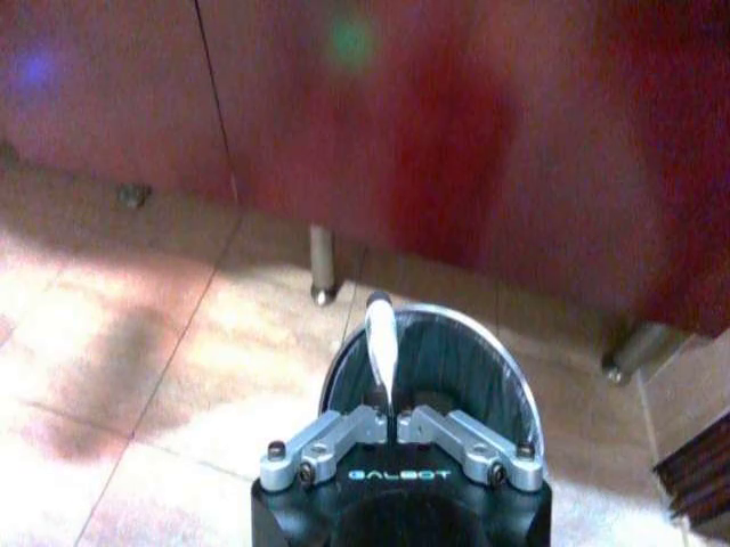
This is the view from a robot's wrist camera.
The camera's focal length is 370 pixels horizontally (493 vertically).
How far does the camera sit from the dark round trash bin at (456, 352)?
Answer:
18.5 inches
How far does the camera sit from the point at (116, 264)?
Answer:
30.5 inches
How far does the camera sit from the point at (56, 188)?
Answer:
34.3 inches
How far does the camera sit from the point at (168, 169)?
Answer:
23.7 inches
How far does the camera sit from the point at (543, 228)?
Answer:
19.9 inches
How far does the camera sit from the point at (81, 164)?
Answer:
25.3 inches
